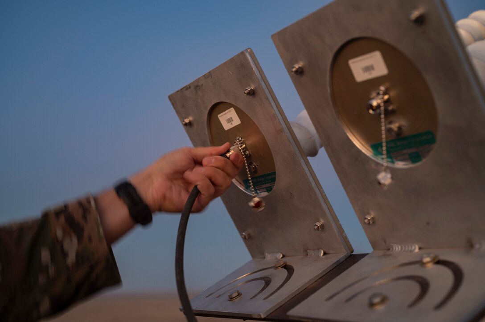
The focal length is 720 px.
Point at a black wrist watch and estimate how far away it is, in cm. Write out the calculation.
Pixel: (134, 203)
Edge pixels: (120, 183), (148, 223)
Size in pixels = sqrt((148 - 120)^2 + (223 - 183)^2) = 49 px
Physical size: about 6.1 cm
Depth = focal length * physical size / size in pixels = 720 * 6.1 / 49 = 89.6 cm
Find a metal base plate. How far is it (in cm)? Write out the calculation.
Pixel: (263, 285)
Edge pixels: (193, 310), (347, 255)
Size in pixels = sqrt((347 - 193)^2 + (310 - 255)^2) = 164 px
Physical size: about 19.3 cm
Depth = focal length * physical size / size in pixels = 720 * 19.3 / 164 = 84.7 cm
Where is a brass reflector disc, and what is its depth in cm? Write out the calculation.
Pixel: (403, 94)
Edge pixels: (347, 42), (420, 160)
Size in pixels = sqrt((420 - 347)^2 + (160 - 42)^2) = 139 px
Physical size: about 14.0 cm
Depth = focal length * physical size / size in pixels = 720 * 14.0 / 139 = 72.5 cm
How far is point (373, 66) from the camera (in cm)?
71.5
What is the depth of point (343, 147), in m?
0.784
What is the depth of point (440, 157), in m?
0.703
